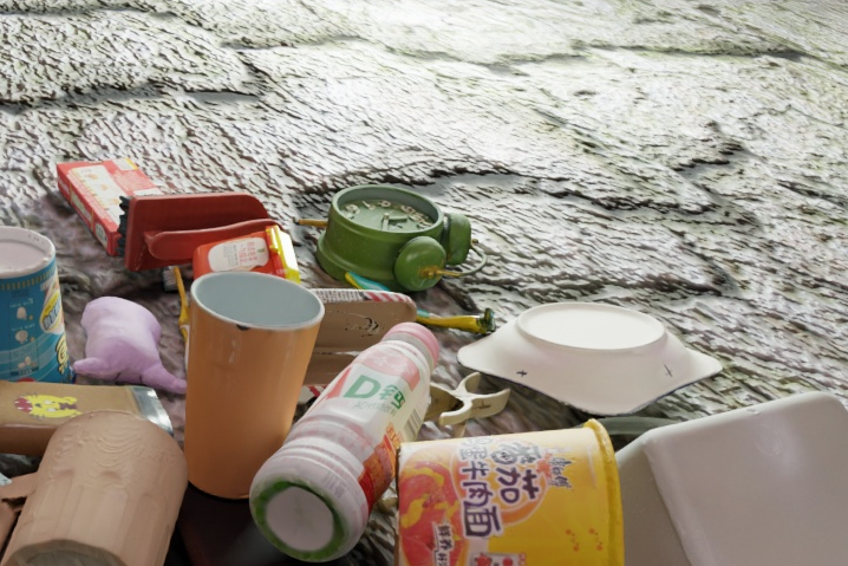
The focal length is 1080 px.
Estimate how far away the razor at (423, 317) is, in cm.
89.8
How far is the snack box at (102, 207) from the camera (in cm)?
100.3
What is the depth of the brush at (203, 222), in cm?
92.7
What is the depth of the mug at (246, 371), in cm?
65.0
